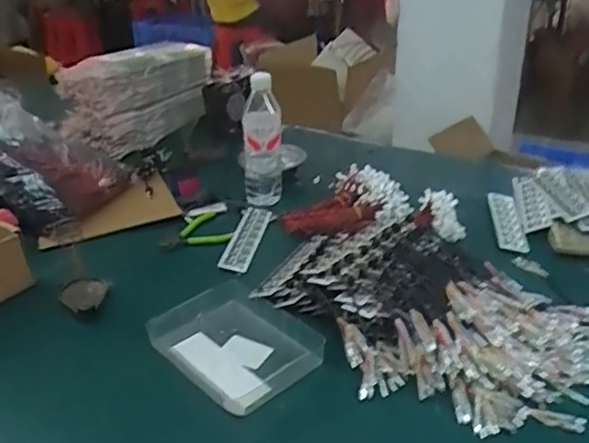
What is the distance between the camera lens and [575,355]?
0.68m

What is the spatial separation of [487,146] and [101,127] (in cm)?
134.8

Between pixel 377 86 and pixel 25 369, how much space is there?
6.298 ft

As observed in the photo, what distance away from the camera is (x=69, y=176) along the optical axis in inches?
38.88

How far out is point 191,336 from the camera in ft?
2.44

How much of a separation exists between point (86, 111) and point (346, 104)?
4.676 feet

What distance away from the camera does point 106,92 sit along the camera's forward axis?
45.74 inches

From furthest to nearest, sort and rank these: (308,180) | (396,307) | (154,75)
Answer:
1. (154,75)
2. (308,180)
3. (396,307)

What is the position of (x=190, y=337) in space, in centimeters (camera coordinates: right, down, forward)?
(-12.9, 14.4, 74.5)

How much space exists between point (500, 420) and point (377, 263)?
234mm

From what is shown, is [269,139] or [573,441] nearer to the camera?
[573,441]

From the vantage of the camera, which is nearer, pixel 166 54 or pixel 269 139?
pixel 269 139

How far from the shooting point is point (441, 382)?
2.124ft

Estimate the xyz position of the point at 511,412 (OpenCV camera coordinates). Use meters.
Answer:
(0.223, 0.196, 0.616)

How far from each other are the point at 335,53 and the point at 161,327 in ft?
6.19

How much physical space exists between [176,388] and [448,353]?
1.415 ft

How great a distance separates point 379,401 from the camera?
2.130ft

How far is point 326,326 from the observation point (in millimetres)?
750

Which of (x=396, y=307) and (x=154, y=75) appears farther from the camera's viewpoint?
(x=154, y=75)

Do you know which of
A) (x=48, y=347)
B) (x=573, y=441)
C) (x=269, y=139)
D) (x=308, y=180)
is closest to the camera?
(x=573, y=441)

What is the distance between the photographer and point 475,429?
2.000ft

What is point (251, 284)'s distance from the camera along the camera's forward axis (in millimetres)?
839

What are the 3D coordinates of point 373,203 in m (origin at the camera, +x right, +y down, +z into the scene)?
(0.128, -0.029, 0.973)
